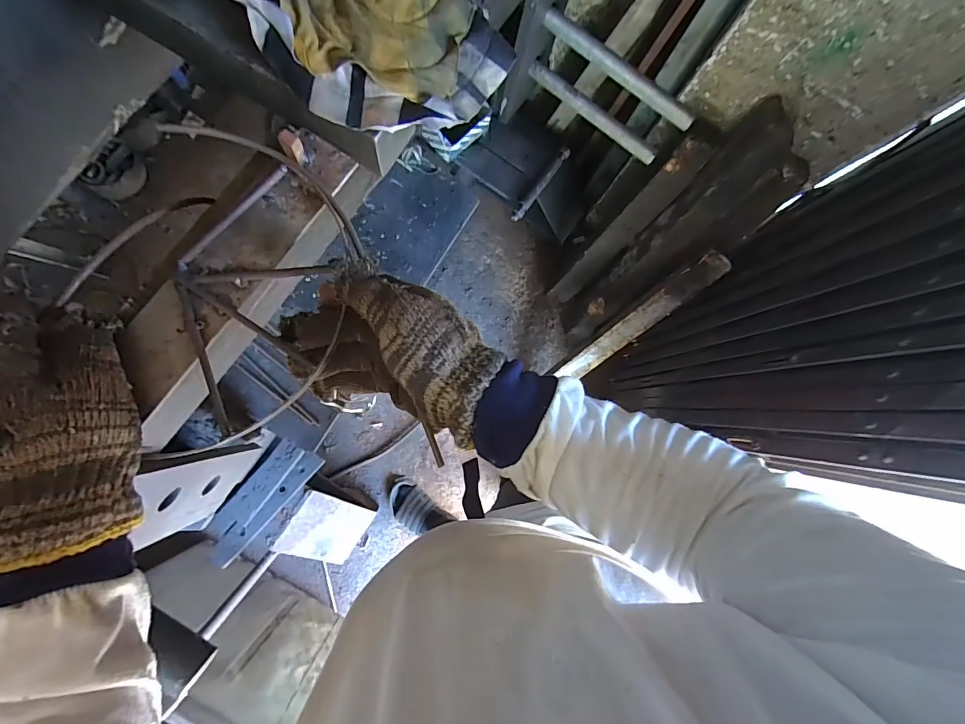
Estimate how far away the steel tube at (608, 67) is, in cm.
62.9
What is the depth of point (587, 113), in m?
0.728
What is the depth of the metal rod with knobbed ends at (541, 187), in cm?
95.1
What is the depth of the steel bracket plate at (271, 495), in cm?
96.5
